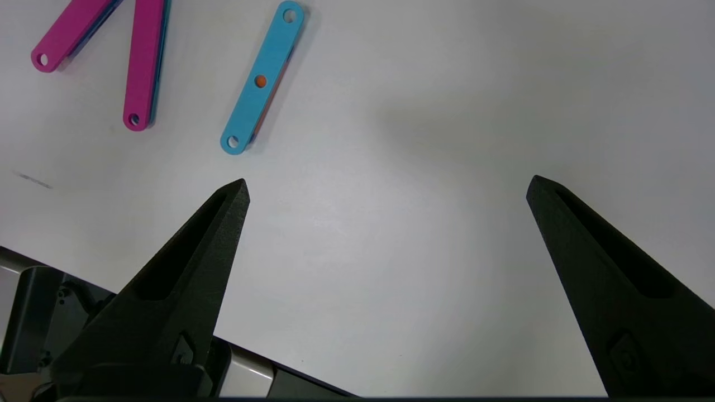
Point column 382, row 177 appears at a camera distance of 284 mm.
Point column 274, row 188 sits 295 mm from the camera.
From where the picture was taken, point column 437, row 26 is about 260 mm away.
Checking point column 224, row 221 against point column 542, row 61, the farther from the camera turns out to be point column 542, row 61.
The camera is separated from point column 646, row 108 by 255 mm.
